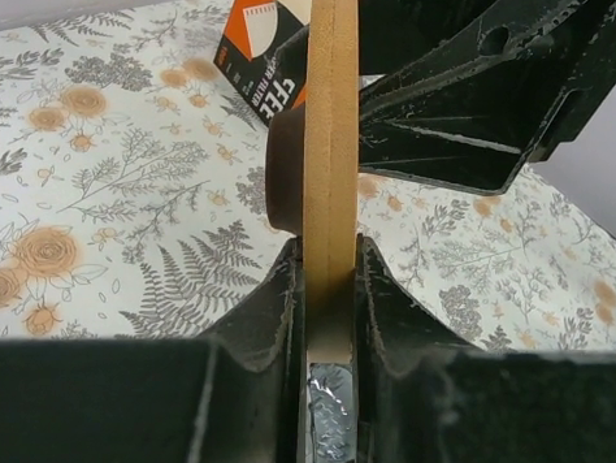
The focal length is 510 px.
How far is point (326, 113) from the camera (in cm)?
11.1
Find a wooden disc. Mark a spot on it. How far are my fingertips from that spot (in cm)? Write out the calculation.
Where the fingertips would meet: pixel (332, 252), depth ≈ 14.9 cm
Wooden disc: pixel (329, 184), depth ≈ 11.0 cm
Ahead = object depth − fingertip depth = 11.0 − 14.9 = -3.9 cm
Right of the fingertips ≈ 0.0 cm
Down from the fingertips ≈ -2.0 cm
Distance = √(ahead² + right² + down²) = √((-3.9)² + 0.0² + (-2.0)²) = 4.4 cm
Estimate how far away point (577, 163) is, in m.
0.82
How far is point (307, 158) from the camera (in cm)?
11.0
